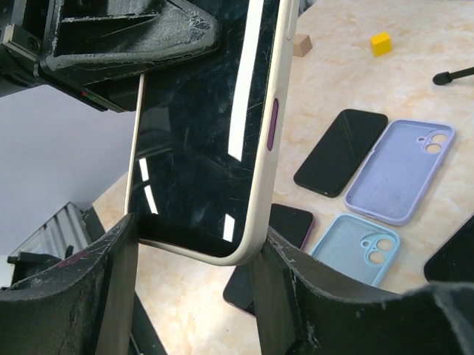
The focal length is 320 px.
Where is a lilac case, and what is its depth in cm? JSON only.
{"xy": [403, 170], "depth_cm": 39.0}
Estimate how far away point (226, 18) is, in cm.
13.0
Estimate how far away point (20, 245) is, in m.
0.695
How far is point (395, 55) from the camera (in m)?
0.517
